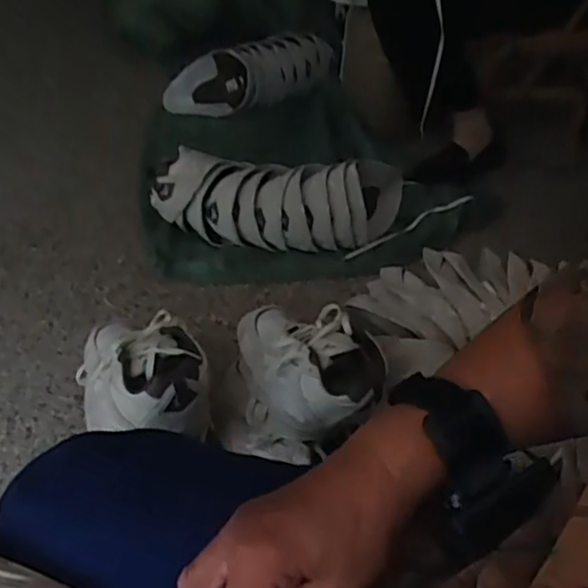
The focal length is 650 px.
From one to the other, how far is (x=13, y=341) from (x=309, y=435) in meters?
0.587

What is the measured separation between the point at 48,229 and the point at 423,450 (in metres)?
1.143

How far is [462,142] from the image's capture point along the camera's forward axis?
1.435 metres

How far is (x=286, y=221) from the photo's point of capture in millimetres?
1186

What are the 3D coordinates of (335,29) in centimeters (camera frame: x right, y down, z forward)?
(13.1, -84.0, 205.7)

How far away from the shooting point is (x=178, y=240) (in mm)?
1247

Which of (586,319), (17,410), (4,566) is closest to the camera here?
(586,319)

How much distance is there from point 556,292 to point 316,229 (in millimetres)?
873

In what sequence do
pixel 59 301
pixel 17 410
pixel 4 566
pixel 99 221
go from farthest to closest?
pixel 99 221
pixel 59 301
pixel 17 410
pixel 4 566

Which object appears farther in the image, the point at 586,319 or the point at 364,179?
the point at 364,179

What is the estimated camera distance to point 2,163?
1.449 metres

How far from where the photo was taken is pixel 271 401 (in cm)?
80.7

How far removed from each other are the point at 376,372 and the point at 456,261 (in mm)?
298

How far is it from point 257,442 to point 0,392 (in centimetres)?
44.4

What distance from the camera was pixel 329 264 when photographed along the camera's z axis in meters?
1.201

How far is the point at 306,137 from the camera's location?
1596 mm

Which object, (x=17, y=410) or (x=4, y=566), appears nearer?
(x=4, y=566)

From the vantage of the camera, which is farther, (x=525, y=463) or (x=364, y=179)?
(x=364, y=179)

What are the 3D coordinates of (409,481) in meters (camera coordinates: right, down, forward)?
(0.056, 0.091, 0.315)

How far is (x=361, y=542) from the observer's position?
30.8cm

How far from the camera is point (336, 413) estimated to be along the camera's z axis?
75.5 centimetres

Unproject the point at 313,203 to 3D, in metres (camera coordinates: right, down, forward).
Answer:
(0.035, -0.164, 1.176)

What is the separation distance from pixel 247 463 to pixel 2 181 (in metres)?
1.155
